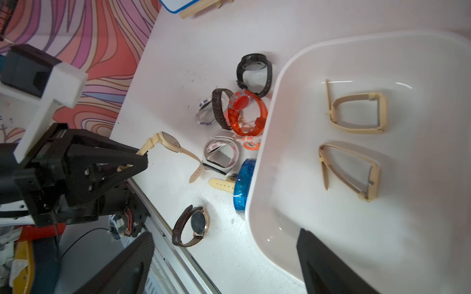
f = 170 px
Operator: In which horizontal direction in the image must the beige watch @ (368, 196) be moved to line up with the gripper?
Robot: left
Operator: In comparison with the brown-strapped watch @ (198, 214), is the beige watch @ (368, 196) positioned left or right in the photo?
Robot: right
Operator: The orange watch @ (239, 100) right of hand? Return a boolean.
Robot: true
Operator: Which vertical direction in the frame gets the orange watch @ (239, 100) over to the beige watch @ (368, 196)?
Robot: down
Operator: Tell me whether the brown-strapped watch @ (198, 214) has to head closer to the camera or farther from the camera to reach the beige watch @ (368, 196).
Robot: closer
